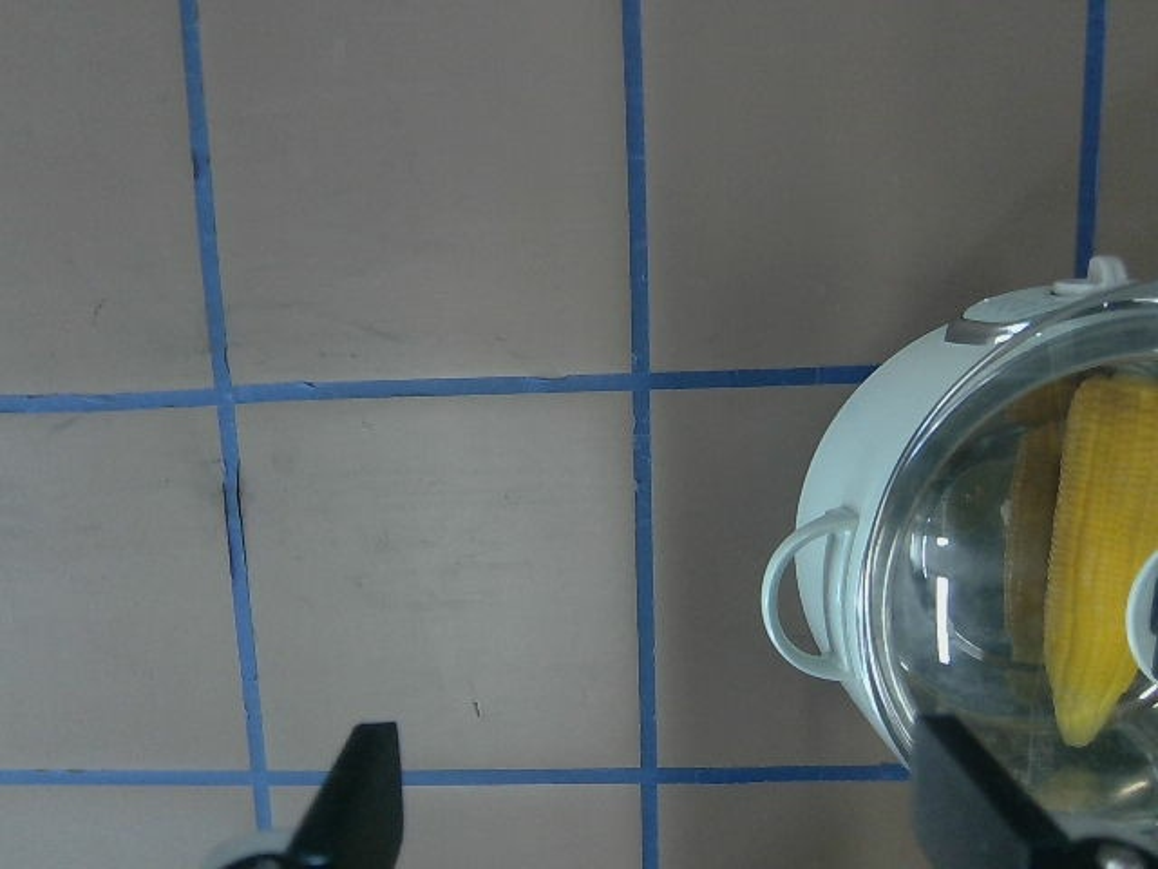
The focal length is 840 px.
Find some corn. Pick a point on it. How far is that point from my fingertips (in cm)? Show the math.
Where the fingertips would meet: at (648, 738), depth ≈ 16.0 cm
Corn: at (1108, 493), depth ≈ 37.7 cm
Ahead = object depth - fingertip depth = 37.7 - 16.0 = 21.7 cm
Right of the fingertips ≈ 22.4 cm
Down from the fingertips ≈ -3.1 cm
Straight-line distance = √(ahead² + right² + down²) = √(21.7² + 22.4² + (-3.1)²) = 31.3 cm
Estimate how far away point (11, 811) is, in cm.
52.8
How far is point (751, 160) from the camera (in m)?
0.452
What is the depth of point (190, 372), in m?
0.482
